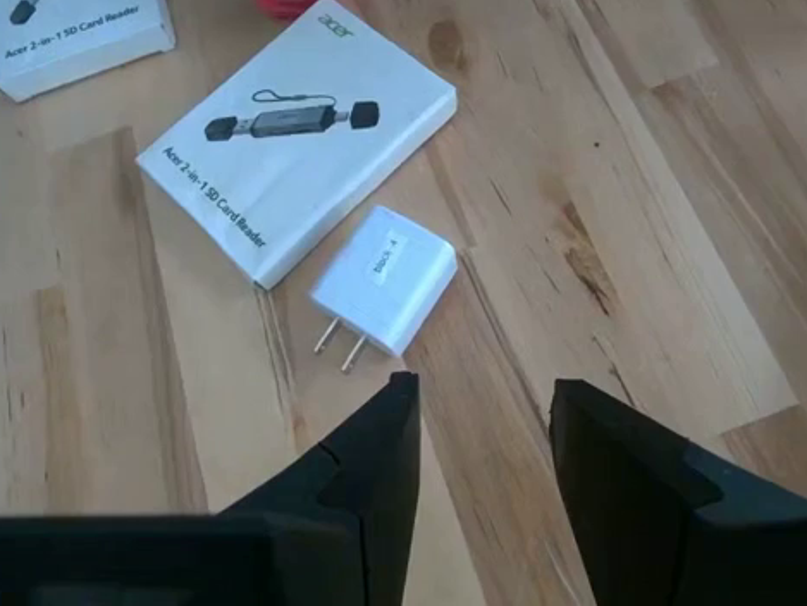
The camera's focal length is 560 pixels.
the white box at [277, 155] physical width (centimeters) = 11.3
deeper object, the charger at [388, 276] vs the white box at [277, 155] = white box
